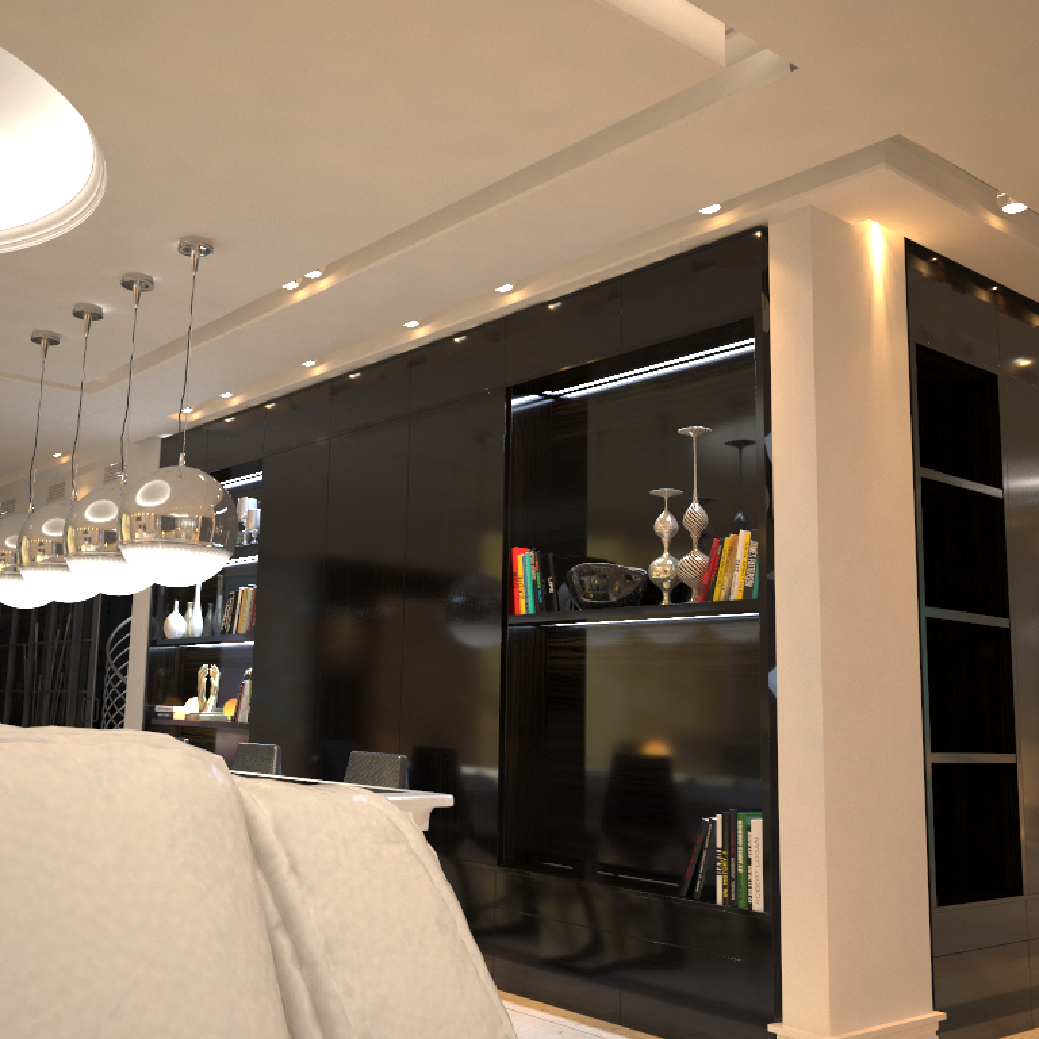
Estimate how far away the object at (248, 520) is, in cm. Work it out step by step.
Endpoints: (248, 496), (248, 545)
Actual size ≈ 27.1 cm
Size in the image = 545 − 496 = 49 px
Focal length ≈ 1200 px
Depth = focal length × actual size ÷ size in the image = 1200 × 27.1 ÷ 49 = 663.7 cm
